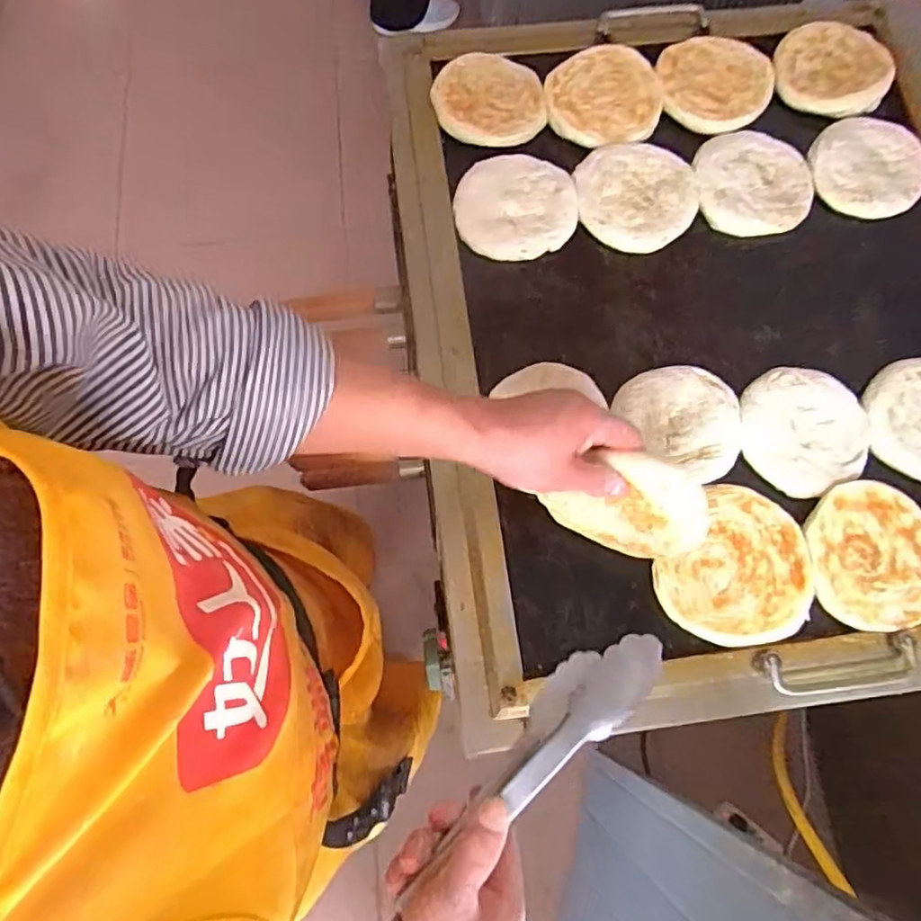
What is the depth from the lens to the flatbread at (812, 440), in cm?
59.9
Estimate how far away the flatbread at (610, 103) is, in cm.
69.9
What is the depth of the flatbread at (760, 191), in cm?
67.2
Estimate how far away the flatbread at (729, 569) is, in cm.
56.0
